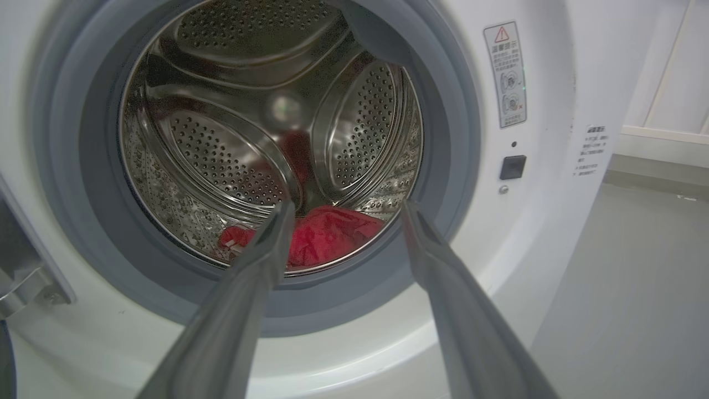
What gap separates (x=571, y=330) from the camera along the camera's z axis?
0.612 meters

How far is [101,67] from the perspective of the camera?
0.164m

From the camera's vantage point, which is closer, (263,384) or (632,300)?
(263,384)

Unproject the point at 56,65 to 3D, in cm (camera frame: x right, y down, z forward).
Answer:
(-18.0, -7.7, 15.4)

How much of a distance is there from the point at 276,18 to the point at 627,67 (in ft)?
1.776

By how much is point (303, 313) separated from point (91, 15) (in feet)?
0.958

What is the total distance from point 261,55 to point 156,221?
397 mm

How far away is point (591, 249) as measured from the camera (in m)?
0.858

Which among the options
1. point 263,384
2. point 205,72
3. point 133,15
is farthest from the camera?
point 205,72

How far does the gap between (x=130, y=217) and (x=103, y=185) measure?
4.8 centimetres

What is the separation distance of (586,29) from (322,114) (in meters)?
0.523

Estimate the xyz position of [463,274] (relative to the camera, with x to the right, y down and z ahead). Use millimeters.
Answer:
(29, 22, 70)

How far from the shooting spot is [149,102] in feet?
1.668

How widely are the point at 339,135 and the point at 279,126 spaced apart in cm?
14.4

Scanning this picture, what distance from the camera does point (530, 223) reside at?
27.3 cm

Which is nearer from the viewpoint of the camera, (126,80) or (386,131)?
(126,80)

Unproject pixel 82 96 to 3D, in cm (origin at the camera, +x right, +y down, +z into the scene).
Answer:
(-17.2, -6.1, 16.5)

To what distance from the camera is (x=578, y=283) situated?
2.414 feet

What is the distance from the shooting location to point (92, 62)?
0.519 ft

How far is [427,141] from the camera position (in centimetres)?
26.0

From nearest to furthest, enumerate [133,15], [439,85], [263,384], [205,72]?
[133,15]
[439,85]
[263,384]
[205,72]

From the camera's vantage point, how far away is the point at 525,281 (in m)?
0.302

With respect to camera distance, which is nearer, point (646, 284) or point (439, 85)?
point (439, 85)
